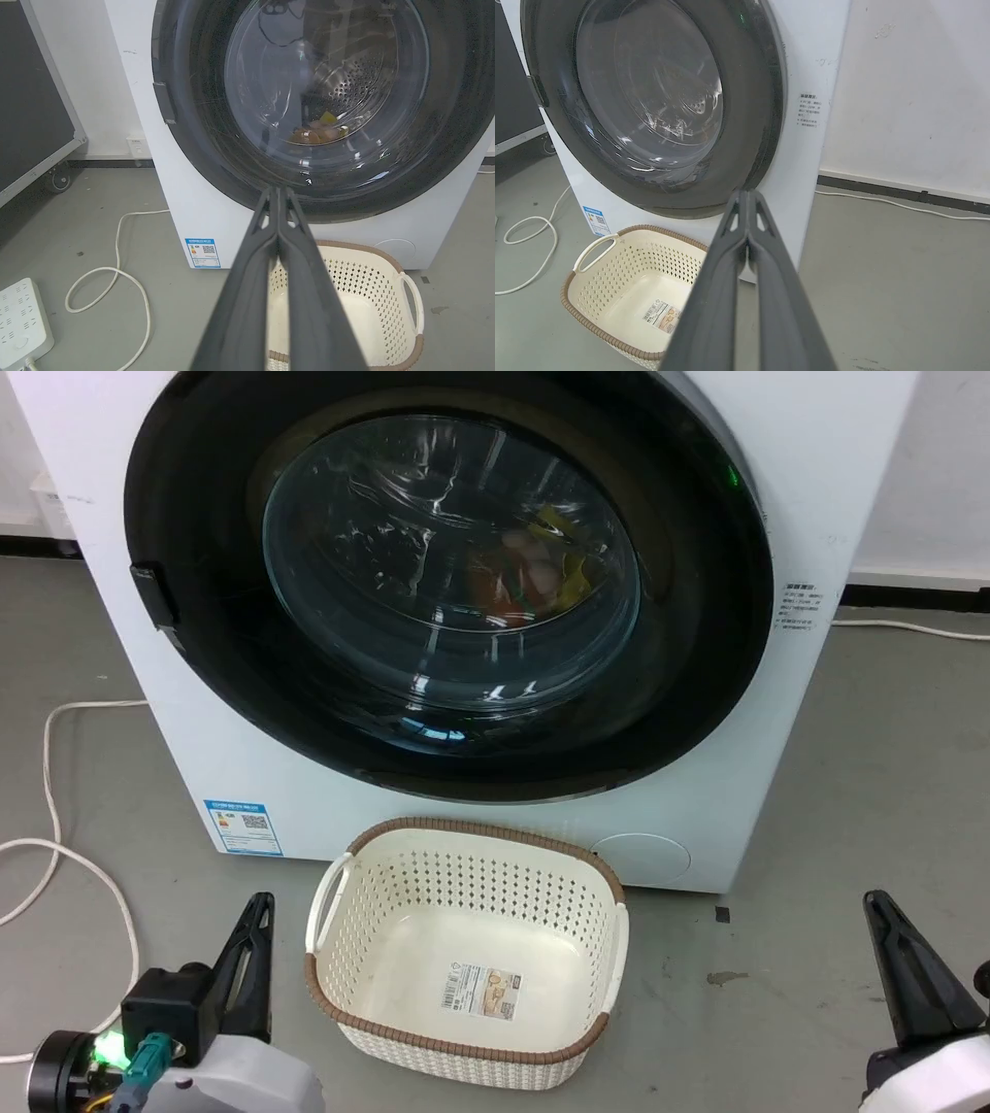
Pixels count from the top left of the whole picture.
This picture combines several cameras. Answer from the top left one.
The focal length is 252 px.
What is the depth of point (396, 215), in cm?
52.5
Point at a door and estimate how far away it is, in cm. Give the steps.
Location: (201, 129)
Endpoints: (173, 111), (494, 111)
Size in the image = 494 − 173 = 321 px
True size ≈ 47.1 cm
Distance = focal length × true size / size in the image = 252 × 47.1 / 321 = 37.0 cm
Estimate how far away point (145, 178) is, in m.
1.076
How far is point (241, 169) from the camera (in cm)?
43.8
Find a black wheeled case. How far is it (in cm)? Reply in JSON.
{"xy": [5, 102], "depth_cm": 72.7}
